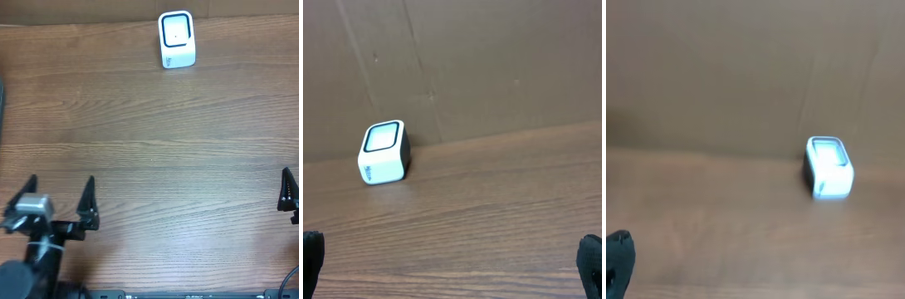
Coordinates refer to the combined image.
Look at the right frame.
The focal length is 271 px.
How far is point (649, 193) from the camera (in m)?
0.538
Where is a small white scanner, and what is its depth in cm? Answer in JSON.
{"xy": [828, 167], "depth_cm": 58.9}
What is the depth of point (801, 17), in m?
0.575
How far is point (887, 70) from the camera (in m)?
0.643
